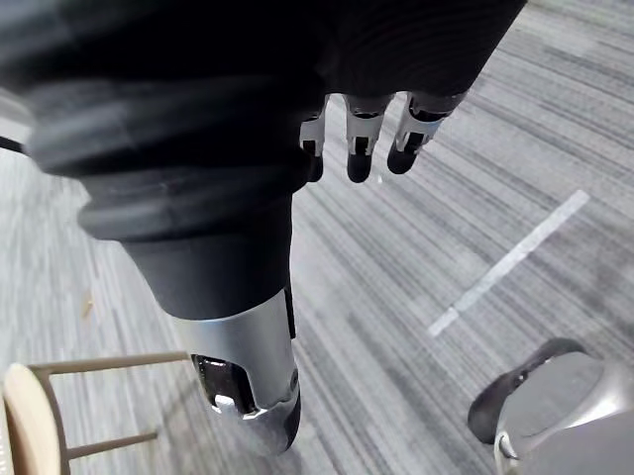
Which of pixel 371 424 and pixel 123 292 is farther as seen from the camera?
pixel 123 292

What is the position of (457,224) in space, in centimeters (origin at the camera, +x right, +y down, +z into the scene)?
(27.6, -4.4, 55.5)

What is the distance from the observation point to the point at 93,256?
5.006 ft

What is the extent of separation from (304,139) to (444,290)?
0.48 metres

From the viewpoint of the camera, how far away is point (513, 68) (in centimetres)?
55.3

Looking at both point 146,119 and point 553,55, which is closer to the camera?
point 146,119

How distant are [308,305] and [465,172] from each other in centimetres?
42.0

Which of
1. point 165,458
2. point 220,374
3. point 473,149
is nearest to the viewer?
point 220,374

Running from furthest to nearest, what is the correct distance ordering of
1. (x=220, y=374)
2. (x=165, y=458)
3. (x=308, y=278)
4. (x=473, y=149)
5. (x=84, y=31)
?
(x=165, y=458) > (x=308, y=278) > (x=473, y=149) > (x=220, y=374) > (x=84, y=31)

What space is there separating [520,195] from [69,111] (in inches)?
24.10

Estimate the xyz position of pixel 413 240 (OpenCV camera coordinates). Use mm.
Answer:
(209, -14, 591)

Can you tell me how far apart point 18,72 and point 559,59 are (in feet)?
2.43

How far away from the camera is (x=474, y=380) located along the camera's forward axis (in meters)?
0.47

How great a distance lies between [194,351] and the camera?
6.4cm

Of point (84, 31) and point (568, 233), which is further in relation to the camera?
point (568, 233)

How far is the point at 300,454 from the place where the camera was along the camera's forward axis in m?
0.61

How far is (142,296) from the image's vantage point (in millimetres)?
1157

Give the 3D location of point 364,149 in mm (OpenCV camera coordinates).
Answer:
(31, -54, 166)

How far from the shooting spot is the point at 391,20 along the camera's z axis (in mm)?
63

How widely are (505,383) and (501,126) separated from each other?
439 millimetres

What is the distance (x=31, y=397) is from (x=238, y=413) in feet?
1.90

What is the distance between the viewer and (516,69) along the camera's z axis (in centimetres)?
55.1

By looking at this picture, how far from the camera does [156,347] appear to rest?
102.3 cm
